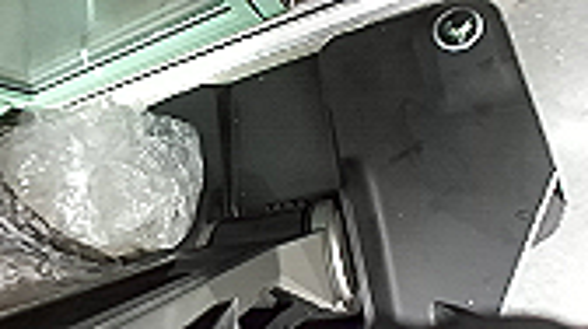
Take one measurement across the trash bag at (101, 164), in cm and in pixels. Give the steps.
True size ≈ 15.8 cm
Edge pixels: (101, 103), (101, 250)
Size in pixels = 250 - 103 = 147 px
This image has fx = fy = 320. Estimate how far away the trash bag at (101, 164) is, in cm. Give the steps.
Distance = focal length × true size / size in pixels = 320 × 15.8 / 147 = 34.4 cm
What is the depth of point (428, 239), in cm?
36.6
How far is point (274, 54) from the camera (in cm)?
76.6
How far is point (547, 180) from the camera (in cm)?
33.4
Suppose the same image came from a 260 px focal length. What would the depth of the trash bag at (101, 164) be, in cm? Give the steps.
Distance = focal length × true size / size in pixels = 260 × 15.8 / 147 = 27.9 cm
